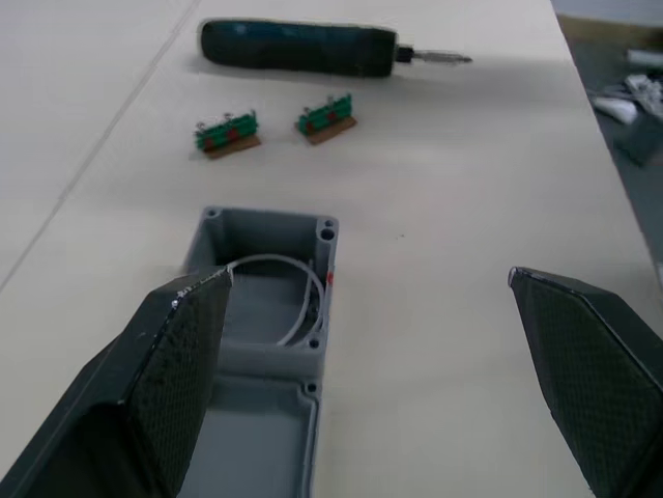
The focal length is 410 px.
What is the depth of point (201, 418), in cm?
8.0
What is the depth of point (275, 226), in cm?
21.6
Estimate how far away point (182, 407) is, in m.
0.071
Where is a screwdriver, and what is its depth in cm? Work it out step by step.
Location: (348, 51)
Opposite edges: (200, 39), (470, 59)
Apparent span = sqrt((470 - 200)^2 + (59 - 39)^2) = 271 px
Actual span: about 24.4 cm
Distance from the camera = focal length * actual span / apparent span = 410 * 24.4 / 271 = 36.9 cm
